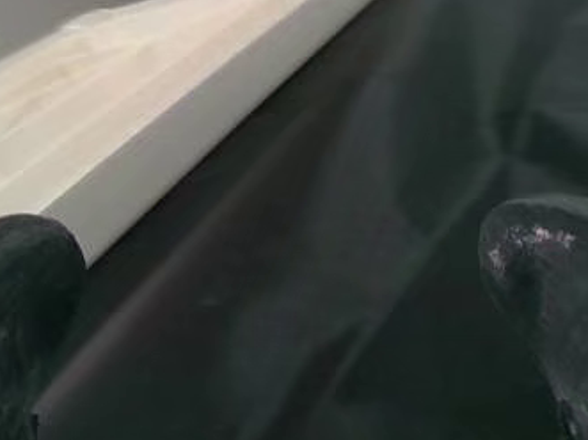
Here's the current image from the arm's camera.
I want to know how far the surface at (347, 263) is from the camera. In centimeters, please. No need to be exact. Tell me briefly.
Its depth is about 25 cm.
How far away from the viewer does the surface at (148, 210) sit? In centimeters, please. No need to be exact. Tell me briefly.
The camera is 35 cm from the surface at (148, 210).
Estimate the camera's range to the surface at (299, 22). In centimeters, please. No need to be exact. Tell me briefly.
Roughly 46 cm.
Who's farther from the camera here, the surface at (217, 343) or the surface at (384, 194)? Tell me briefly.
The more distant is the surface at (384, 194).
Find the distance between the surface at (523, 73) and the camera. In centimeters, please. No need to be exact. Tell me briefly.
The camera is 33 cm from the surface at (523, 73).
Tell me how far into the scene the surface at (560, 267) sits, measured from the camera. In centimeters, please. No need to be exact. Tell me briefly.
Looks like 8 cm.
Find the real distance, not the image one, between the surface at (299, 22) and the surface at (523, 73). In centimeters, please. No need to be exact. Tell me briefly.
Roughly 17 cm.
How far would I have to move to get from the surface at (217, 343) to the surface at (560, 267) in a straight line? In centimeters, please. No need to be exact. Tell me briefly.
Looks like 17 cm.
